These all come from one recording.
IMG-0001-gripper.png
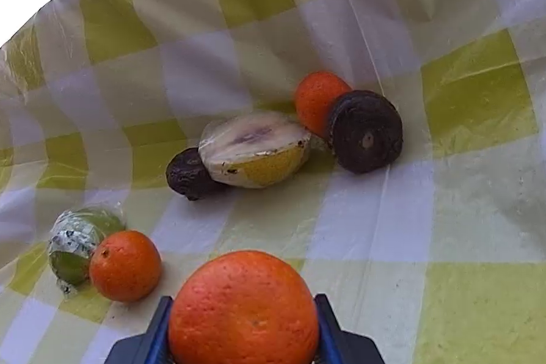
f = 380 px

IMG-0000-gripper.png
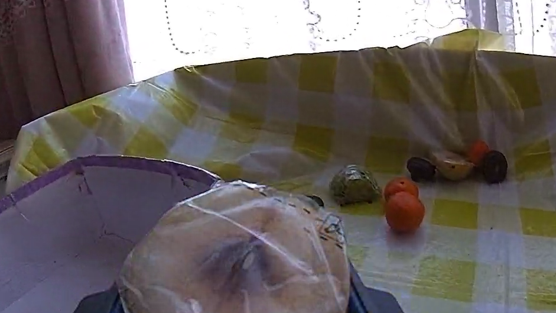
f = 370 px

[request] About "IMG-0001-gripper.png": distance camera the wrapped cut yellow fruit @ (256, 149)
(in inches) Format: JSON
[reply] {"answer_in": 7.7}
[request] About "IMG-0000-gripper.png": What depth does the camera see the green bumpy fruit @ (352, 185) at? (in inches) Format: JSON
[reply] {"answer_in": 16.9}
